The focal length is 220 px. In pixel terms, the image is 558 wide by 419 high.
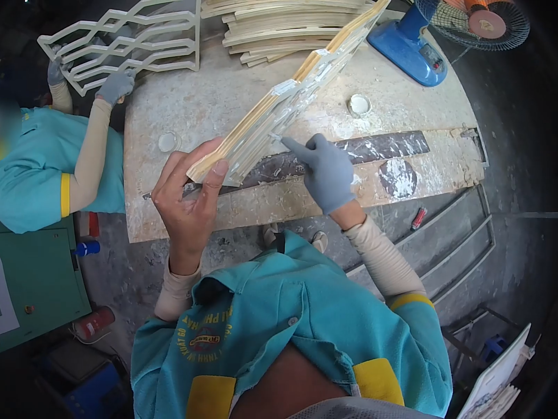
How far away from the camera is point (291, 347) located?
0.592 ft

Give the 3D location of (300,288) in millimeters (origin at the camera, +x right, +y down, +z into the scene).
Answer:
(27, 97, 252)

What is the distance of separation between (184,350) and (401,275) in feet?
1.164

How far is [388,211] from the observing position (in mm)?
1356

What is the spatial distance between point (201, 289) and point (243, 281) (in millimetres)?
55

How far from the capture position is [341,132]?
52.2 cm

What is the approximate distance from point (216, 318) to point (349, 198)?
26.7 cm

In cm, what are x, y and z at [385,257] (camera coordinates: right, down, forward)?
(18.3, 8.0, 32.8)

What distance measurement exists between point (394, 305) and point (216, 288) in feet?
0.981

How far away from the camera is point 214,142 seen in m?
0.214

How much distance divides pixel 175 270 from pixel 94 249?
1915 mm

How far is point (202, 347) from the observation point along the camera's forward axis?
0.184 meters

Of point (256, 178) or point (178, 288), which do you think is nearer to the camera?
point (178, 288)

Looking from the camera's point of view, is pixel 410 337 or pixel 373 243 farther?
pixel 373 243

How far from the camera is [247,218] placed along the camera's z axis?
521 mm

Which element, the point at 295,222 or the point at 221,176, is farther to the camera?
the point at 295,222

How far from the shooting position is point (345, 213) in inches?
13.08

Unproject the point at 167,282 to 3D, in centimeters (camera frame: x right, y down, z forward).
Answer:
(-15.7, 10.3, 26.1)

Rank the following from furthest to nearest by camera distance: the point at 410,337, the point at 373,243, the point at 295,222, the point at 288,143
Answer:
the point at 295,222
the point at 288,143
the point at 373,243
the point at 410,337

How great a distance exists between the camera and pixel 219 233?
1.400m

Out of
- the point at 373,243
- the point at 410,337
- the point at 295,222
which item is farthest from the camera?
the point at 295,222

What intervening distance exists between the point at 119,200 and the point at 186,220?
23.84 inches

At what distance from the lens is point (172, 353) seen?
0.174 meters
